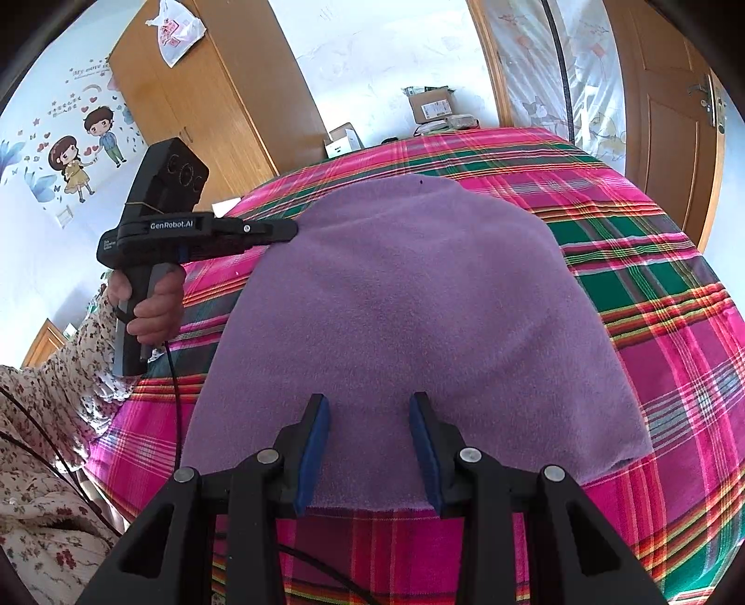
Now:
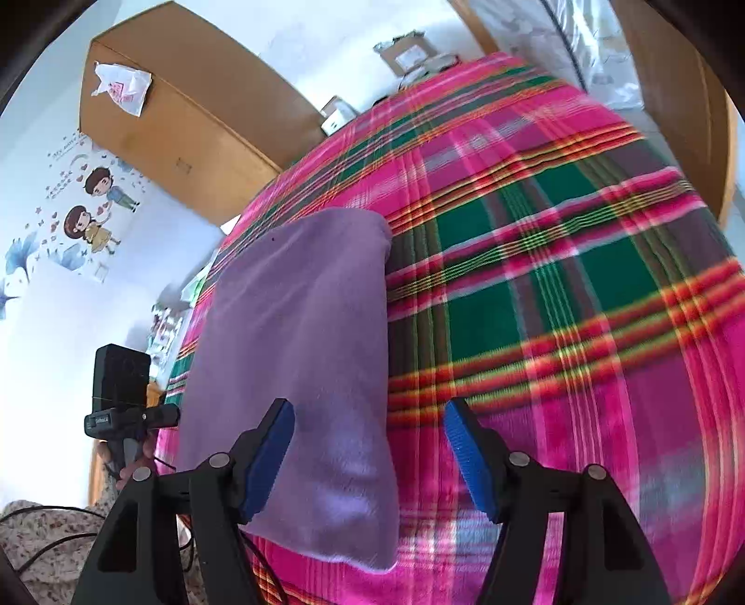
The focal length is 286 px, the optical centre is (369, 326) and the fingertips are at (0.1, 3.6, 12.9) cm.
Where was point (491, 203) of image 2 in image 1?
[583, 225]
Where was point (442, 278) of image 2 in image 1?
[568, 261]
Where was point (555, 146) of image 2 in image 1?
[614, 204]
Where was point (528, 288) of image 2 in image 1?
[627, 277]
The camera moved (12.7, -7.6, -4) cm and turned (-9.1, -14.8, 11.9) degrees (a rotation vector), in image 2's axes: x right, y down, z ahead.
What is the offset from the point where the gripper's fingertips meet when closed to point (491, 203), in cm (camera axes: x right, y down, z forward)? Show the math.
In image 1: (583, 225)
Lens distortion: too large to triangulate
Depth by eye ≈ 15.6 cm
Right of the camera ≈ 7.7 cm
Down from the camera ≈ -7.7 cm
From the fingertips = (right, down, depth) - fingertips = (7.7, -7.7, 15.6) - (0.1, 3.6, 12.9) = (7.6, -11.3, 2.7) cm
Between the fingers? no
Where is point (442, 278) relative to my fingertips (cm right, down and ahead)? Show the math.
In image 1: (568, 261)
Lens distortion: too large to triangulate
Depth by eye ≈ 15.5 cm
Right of the camera ≈ 4.1 cm
Down from the camera ≈ -2.7 cm
From the fingertips = (right, down, depth) - fingertips = (4.1, -2.7, 15.5) - (0.1, 3.6, 12.9) = (4.0, -6.3, 2.6) cm
Between the fingers? no
